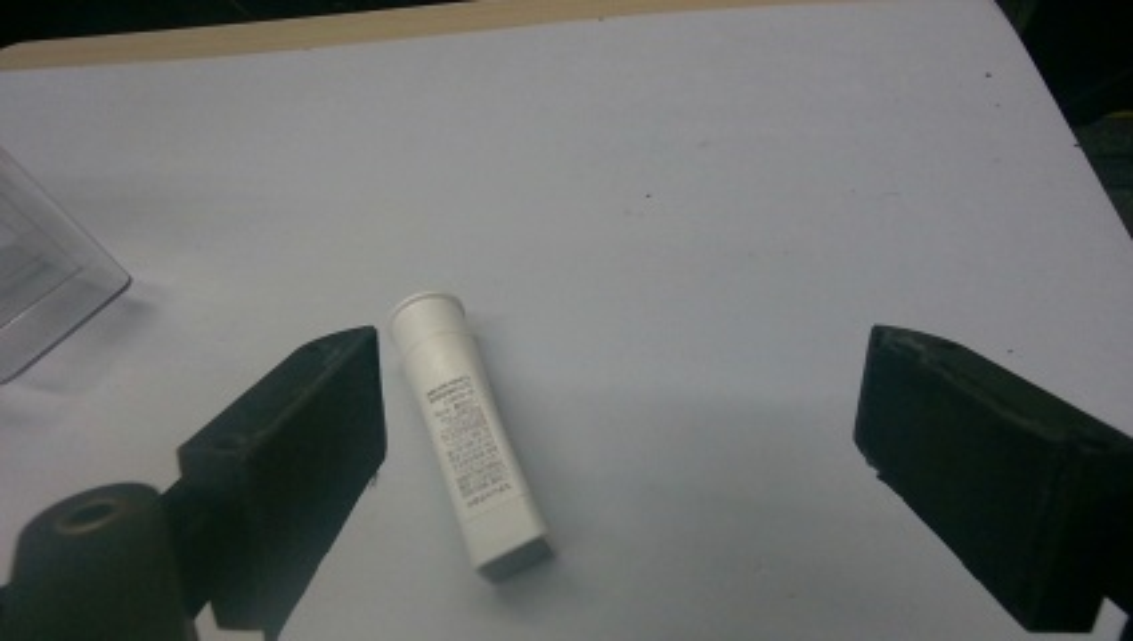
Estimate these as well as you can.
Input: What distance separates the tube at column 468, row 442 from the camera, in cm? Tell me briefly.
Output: The tube at column 468, row 442 has a depth from the camera of 15.8 cm.
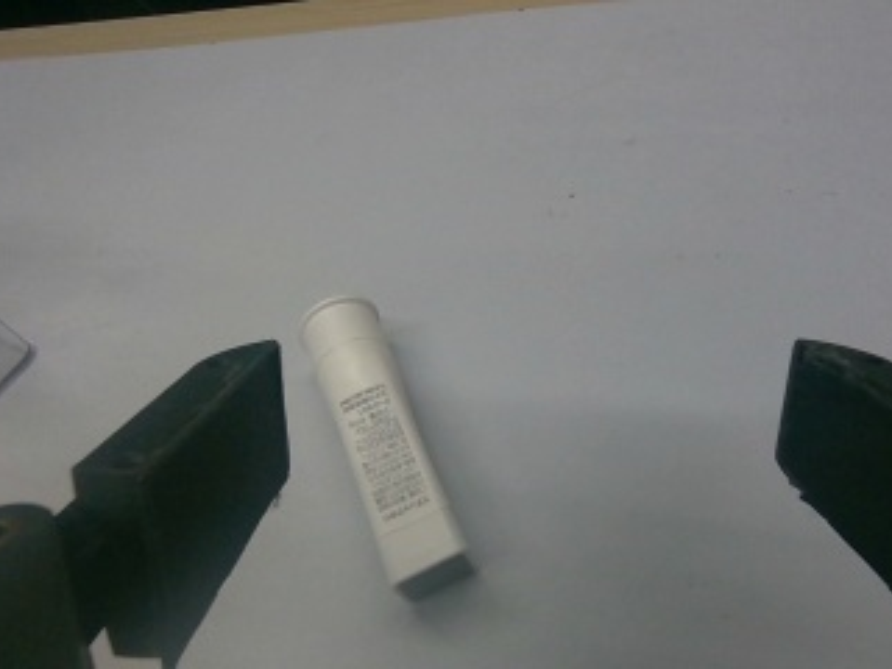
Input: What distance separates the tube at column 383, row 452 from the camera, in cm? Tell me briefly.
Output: The tube at column 383, row 452 has a depth from the camera of 15.7 cm.
